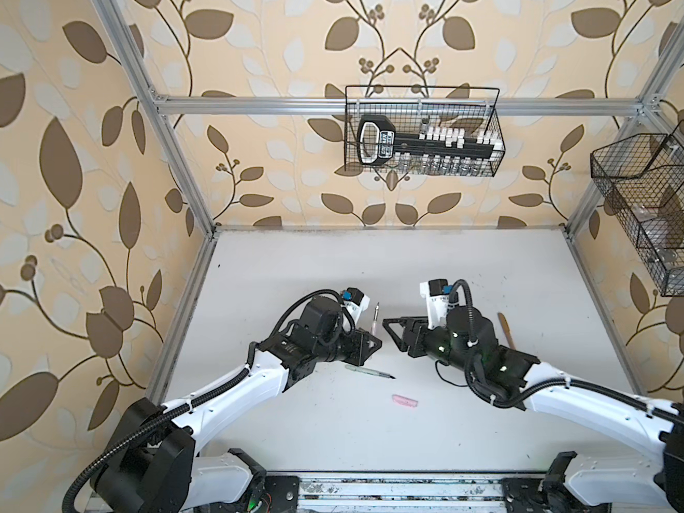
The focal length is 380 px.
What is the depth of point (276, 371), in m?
0.567
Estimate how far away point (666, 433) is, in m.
0.430
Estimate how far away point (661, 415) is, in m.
0.443
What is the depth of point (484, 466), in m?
0.787
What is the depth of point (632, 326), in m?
0.983
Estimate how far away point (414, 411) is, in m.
0.870
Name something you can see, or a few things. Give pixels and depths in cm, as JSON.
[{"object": "pink pen cap", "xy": [400, 399], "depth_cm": 87.6}]
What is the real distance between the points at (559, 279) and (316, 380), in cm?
73.8
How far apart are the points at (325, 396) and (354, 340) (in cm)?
57.1
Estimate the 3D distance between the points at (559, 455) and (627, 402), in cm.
29.3
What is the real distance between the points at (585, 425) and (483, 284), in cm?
60.6
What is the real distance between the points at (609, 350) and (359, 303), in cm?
67.0
